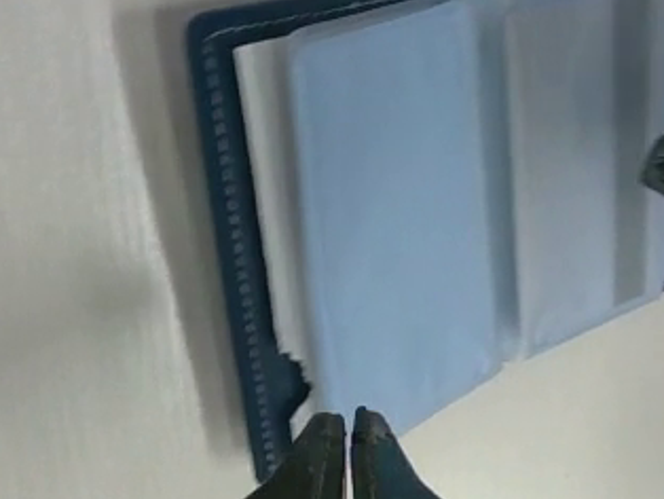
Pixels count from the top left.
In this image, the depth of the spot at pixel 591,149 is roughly 22.0 cm.
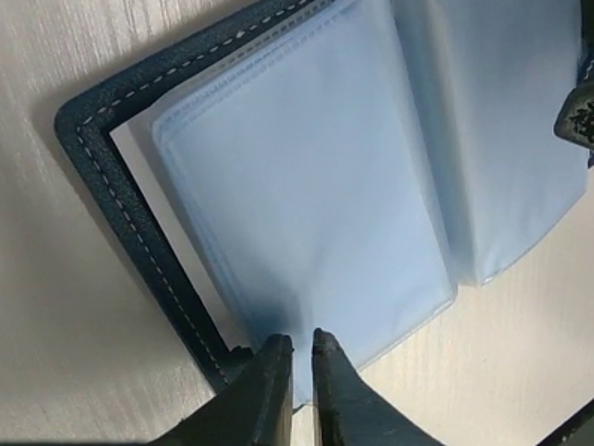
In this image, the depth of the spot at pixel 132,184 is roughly 10.9 cm.
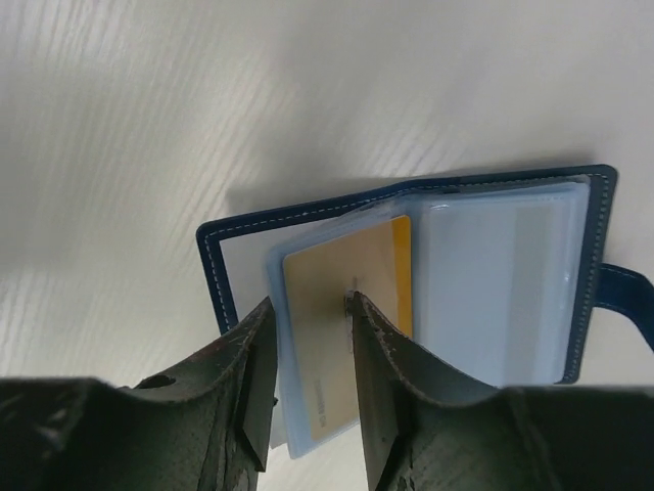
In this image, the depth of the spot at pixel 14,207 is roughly 15.6 cm.
